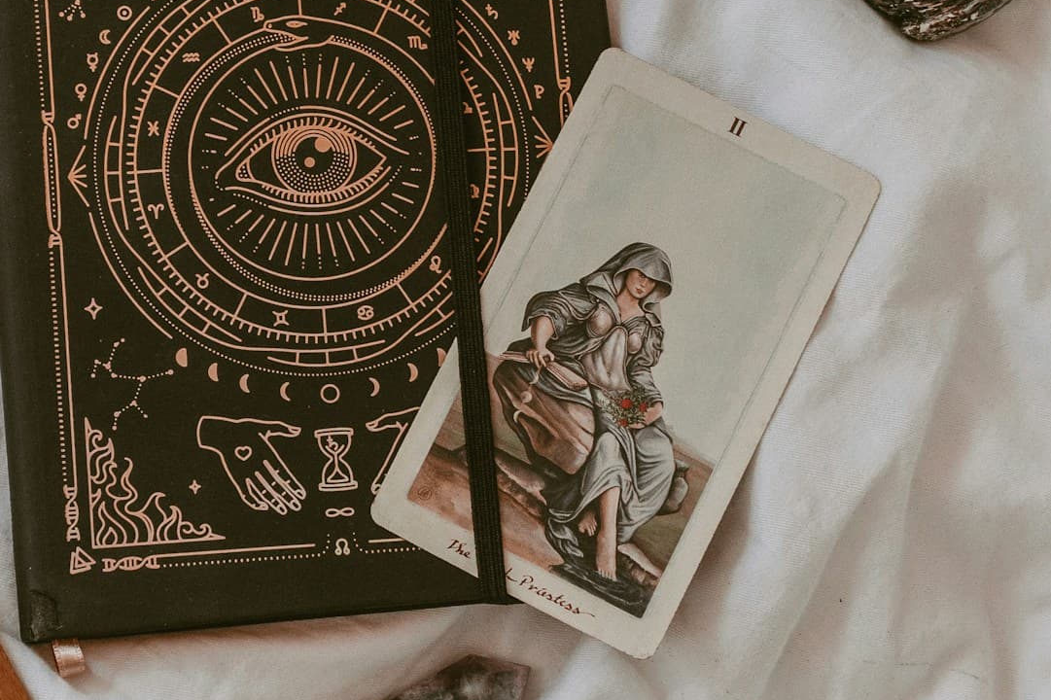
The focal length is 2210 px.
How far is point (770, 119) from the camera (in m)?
0.53
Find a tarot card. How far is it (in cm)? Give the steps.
Position in the image: (631, 351)
Endpoints: (519, 597), (738, 116)
Span in the image = √((738 - 519)² + (597 - 116)²) = 529 px
Real span ≈ 12.5 cm
Depth = focal length · real span / span in the image = 2210 · 12.5 / 529 = 52.2 cm
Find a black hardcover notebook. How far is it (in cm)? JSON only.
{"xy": [253, 149], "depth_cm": 52.6}
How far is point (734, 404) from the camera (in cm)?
52.3
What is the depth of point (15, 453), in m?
0.51
